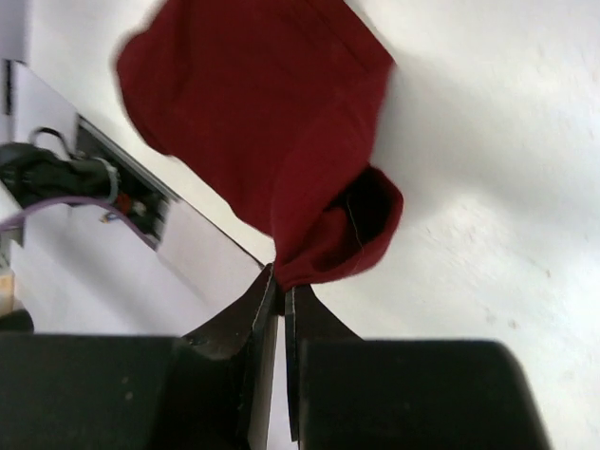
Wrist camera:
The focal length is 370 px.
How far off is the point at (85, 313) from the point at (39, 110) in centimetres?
36.4
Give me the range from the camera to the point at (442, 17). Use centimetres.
26.6
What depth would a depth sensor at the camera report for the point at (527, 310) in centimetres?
27.7
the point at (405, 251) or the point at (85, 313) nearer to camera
point at (405, 251)
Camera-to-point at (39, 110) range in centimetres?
60.5
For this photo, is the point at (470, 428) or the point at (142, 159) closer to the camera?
point at (470, 428)
